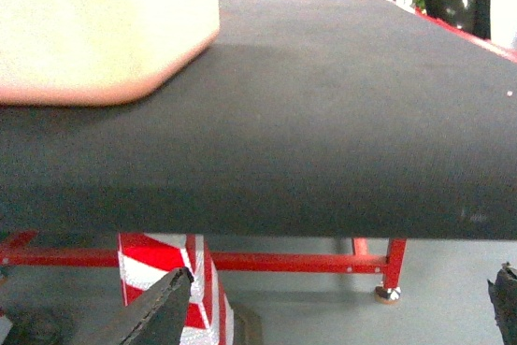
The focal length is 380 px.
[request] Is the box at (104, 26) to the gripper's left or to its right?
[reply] left
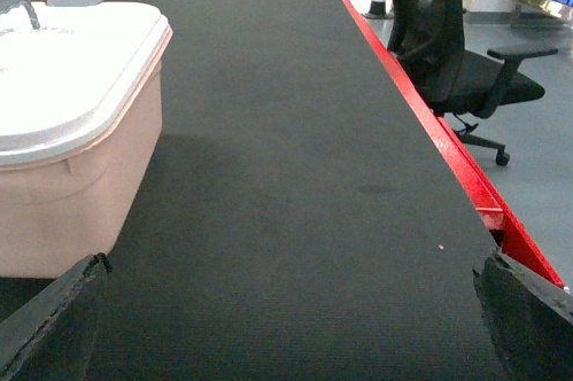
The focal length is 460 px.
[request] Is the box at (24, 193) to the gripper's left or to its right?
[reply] left
